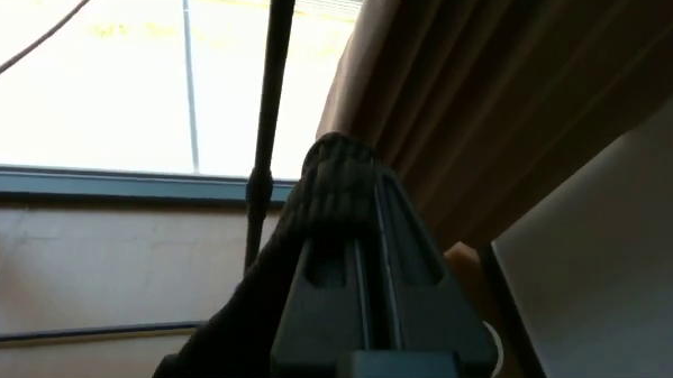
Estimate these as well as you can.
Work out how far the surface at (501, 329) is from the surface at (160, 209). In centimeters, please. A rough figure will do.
134
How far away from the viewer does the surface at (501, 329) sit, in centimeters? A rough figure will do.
138
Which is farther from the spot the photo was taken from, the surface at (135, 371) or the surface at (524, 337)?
surface at (524, 337)
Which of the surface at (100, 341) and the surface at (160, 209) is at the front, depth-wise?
surface at (100, 341)
